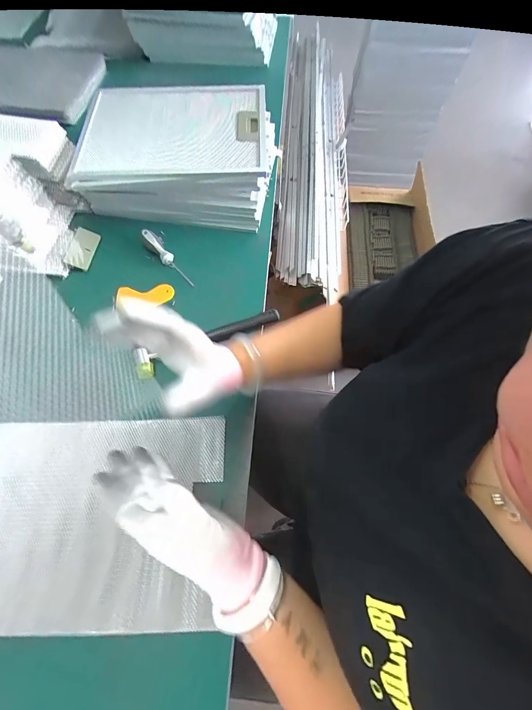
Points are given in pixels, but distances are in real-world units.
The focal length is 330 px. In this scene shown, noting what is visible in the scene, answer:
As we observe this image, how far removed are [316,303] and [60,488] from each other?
1.055m

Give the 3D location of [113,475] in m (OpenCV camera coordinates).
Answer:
(-0.148, 0.117, 0.320)

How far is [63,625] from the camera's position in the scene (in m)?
0.383

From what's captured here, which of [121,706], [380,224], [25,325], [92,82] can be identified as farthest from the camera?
[380,224]

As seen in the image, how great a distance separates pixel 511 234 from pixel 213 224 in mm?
530

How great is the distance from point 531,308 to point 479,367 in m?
0.047

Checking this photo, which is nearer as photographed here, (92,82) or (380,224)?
(92,82)

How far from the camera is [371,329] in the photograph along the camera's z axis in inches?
16.27

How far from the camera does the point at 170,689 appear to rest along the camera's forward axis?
39.5 cm

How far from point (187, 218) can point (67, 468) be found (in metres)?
0.479

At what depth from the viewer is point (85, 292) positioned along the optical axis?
2.022ft

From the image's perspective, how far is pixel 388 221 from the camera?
1152mm

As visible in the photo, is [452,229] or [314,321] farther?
[452,229]

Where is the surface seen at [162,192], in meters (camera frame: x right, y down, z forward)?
(-0.186, -0.293, 0.592)

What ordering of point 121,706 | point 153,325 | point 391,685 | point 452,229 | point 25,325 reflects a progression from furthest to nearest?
point 452,229 → point 25,325 → point 121,706 → point 153,325 → point 391,685

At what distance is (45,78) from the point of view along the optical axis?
818 millimetres

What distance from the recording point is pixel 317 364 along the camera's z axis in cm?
45.7

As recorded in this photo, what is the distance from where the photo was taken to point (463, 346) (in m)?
0.237

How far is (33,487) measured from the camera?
0.455m

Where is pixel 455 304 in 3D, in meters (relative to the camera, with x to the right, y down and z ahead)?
(0.140, -0.038, 0.242)

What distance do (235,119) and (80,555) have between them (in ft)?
2.521

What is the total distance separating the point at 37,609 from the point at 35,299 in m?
0.468

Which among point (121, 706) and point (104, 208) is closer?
point (121, 706)
